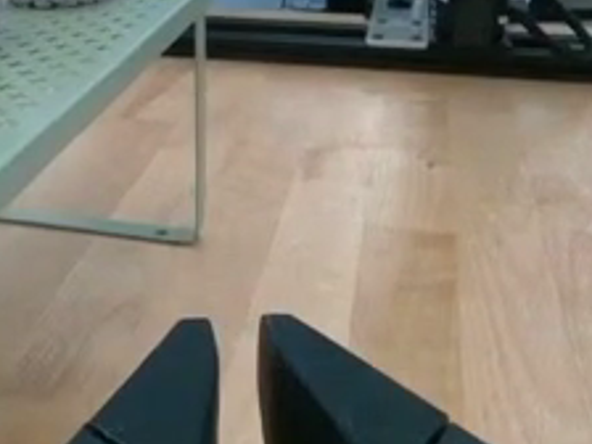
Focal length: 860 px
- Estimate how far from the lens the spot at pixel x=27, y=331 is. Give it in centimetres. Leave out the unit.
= 37.8
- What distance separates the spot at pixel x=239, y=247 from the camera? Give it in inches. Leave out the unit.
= 18.1
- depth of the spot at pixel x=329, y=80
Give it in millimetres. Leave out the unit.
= 706
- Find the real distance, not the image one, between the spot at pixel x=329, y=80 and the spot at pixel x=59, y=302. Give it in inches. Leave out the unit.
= 14.5
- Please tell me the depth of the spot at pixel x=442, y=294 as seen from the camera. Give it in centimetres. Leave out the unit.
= 42.9
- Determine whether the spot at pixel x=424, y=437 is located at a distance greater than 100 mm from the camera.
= No.
